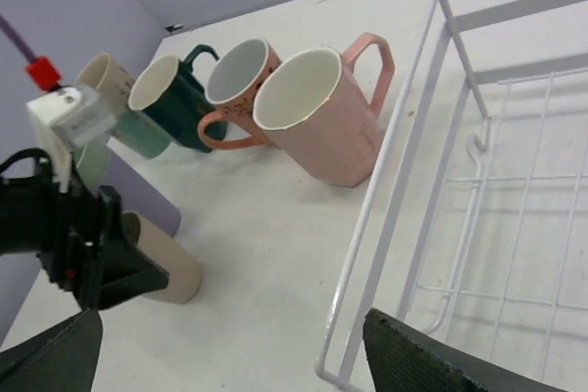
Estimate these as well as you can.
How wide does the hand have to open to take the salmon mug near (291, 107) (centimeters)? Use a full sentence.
The span of the salmon mug near (291, 107) from edge to edge is 10.5 cm.
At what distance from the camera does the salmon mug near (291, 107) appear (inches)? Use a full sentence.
The salmon mug near (291, 107) has a depth from the camera of 15.9 in.
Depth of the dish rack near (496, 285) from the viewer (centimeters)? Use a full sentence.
In this image, the depth of the dish rack near (496, 285) is roughly 31.6 cm.
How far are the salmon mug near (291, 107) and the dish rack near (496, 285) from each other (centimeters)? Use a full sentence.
The 3D distance between the salmon mug near (291, 107) and the dish rack near (496, 285) comes to 22.2 cm.
